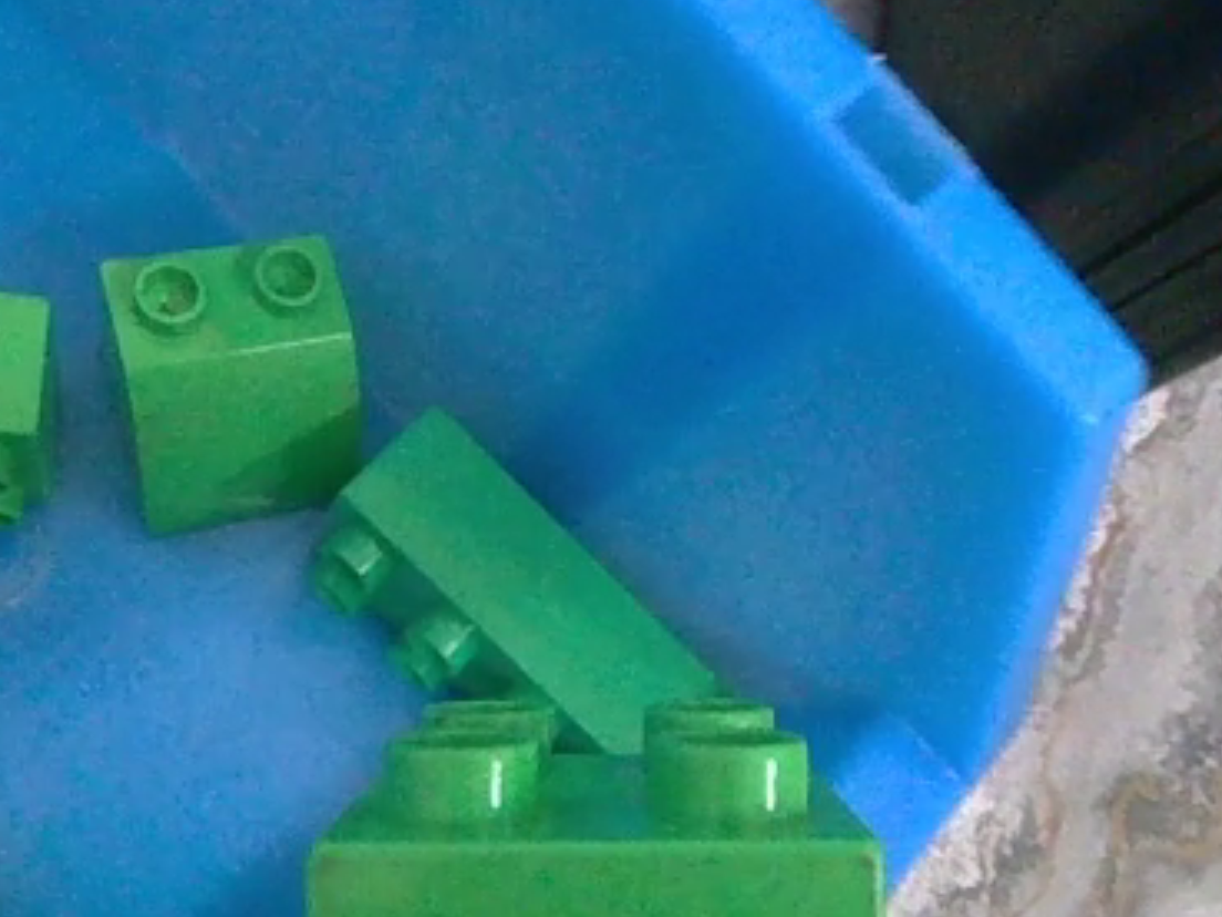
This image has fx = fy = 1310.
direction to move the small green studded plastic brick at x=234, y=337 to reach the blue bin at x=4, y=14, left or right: left
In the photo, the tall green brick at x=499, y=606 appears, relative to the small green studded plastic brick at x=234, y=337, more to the right.
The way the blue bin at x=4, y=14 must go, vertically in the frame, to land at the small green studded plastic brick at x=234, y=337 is down.
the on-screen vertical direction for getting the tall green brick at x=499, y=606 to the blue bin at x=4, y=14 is up
